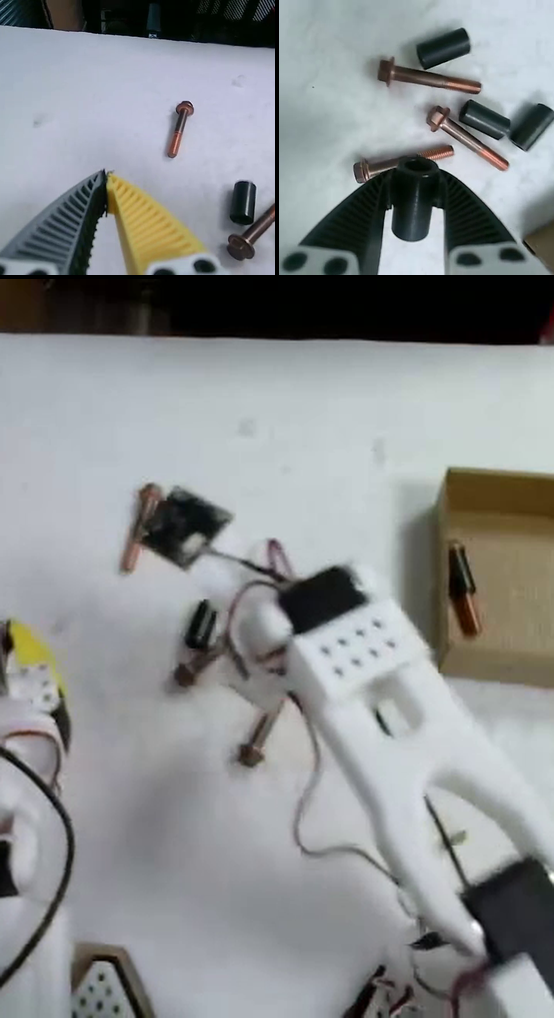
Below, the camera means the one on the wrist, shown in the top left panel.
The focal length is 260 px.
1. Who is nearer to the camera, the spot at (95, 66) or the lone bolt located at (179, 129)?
The lone bolt located at (179, 129).
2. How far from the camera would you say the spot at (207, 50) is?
Approx. 0.387 meters.
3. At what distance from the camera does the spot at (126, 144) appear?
Approx. 0.261 meters.
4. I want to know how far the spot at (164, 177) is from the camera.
Approx. 0.238 meters.
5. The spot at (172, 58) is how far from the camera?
Approx. 0.371 meters.
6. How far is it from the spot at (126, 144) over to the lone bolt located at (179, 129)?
Approx. 0.056 meters.
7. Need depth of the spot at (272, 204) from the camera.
Approx. 0.226 meters.
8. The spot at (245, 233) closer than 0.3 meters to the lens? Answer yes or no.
Yes.
